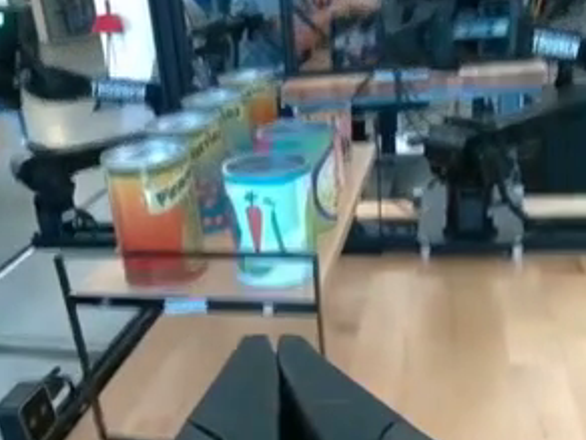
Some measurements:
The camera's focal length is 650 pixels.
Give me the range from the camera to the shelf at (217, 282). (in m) It's roughly 0.458 m from the lens.
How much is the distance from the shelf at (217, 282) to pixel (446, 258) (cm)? roughly 45.6 cm
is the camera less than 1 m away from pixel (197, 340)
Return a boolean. True
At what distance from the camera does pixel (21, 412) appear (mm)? 511 mm.
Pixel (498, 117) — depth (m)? It's about 0.834 m away.
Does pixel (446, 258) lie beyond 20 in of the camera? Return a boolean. True
